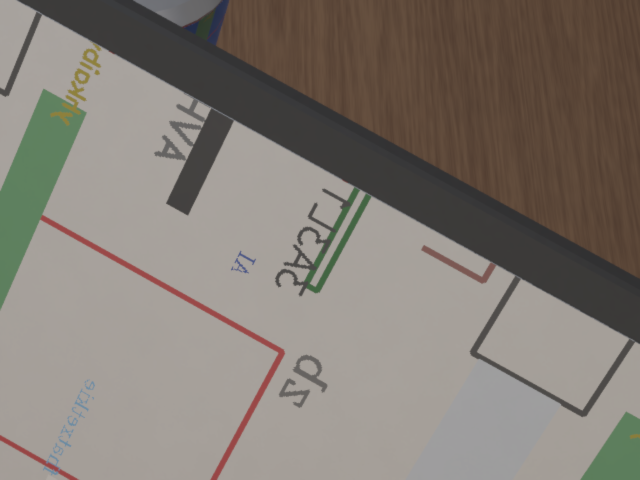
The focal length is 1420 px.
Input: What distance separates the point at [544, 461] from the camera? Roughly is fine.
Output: 279 mm
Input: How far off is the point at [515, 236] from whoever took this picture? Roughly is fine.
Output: 267 mm
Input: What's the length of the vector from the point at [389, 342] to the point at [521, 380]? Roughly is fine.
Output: 27 mm
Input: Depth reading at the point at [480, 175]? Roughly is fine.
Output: 517 mm
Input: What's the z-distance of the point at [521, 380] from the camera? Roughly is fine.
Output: 275 mm
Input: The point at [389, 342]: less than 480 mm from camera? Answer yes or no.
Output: Yes
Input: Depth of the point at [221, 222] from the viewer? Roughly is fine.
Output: 278 mm
